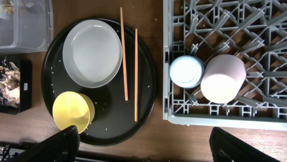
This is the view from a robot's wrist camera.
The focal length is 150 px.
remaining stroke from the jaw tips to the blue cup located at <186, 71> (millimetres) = 175
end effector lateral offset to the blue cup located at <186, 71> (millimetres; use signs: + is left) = -79
